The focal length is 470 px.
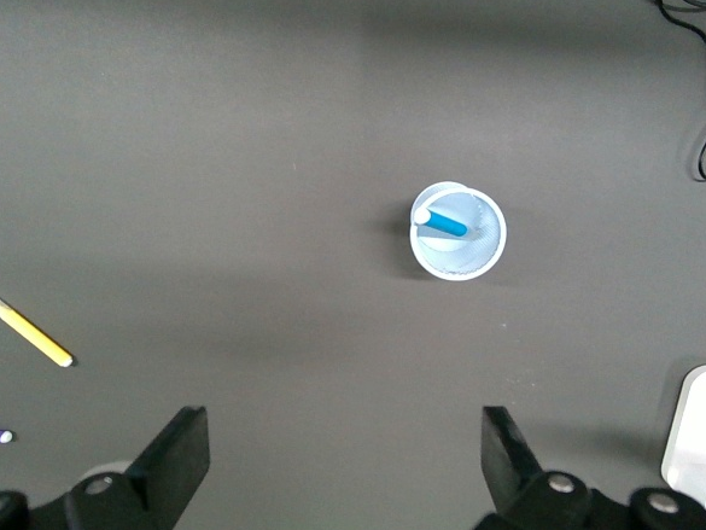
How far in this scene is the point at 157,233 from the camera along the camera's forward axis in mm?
563

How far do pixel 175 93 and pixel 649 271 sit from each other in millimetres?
577

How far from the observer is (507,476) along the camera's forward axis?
118mm

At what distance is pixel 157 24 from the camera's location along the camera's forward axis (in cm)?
51.2

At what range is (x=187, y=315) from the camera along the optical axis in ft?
1.911

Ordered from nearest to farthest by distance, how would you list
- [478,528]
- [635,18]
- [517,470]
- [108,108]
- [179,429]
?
[478,528] < [517,470] < [179,429] < [635,18] < [108,108]

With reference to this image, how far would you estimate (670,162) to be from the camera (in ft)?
1.632

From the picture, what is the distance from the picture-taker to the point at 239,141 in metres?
0.531

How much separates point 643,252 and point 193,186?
52.4cm

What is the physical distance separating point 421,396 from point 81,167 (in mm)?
492

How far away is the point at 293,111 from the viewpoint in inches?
20.45

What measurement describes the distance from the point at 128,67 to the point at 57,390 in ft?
1.380

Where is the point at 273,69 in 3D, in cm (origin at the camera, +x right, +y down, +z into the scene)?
(-8.7, -21.5, 51.2)

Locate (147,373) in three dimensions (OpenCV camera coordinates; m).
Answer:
(-0.262, 0.139, 0.605)

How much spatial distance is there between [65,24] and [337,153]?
0.334 m

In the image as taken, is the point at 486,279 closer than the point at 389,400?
Yes

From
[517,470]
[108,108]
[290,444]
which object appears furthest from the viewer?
[290,444]

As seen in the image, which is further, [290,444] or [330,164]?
[290,444]

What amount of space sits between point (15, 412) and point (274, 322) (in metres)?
0.380

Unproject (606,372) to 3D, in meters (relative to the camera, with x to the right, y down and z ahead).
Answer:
(0.307, 0.130, 0.554)

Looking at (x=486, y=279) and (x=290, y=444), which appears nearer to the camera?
(x=486, y=279)

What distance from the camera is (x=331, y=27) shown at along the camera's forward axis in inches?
19.58

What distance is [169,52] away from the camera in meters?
0.517
